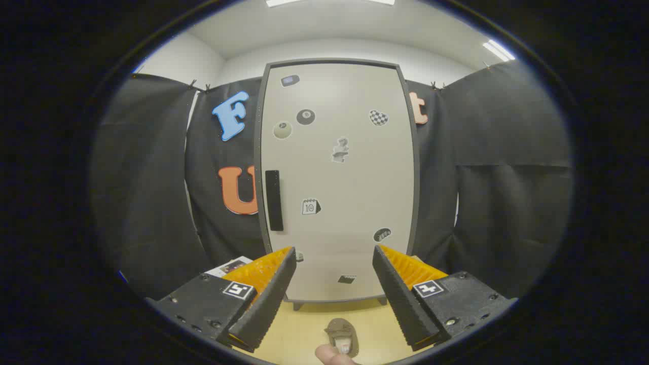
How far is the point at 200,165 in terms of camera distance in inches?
31.73

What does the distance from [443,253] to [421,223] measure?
39.6cm

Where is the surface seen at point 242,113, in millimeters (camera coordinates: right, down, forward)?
(-533, -500, 810)

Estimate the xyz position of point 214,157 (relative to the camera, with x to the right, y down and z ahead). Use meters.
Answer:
(-0.715, -0.186, 0.818)

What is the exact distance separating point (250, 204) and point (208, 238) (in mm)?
501

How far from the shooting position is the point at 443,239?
87.8 centimetres

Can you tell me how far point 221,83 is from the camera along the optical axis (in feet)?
2.546

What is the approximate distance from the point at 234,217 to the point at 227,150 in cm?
46.7

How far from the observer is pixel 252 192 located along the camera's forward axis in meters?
0.851

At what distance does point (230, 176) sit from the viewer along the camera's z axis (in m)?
0.836

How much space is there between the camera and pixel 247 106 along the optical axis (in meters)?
0.809

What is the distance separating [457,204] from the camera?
0.822 metres

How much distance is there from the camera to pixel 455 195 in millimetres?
836

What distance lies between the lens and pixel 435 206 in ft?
2.899

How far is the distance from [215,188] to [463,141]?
157.3 cm

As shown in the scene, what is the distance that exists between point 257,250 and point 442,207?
123.0 centimetres

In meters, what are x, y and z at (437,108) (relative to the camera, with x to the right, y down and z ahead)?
(0.754, -0.607, 0.825)

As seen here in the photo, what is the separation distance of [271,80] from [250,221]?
83.6 centimetres
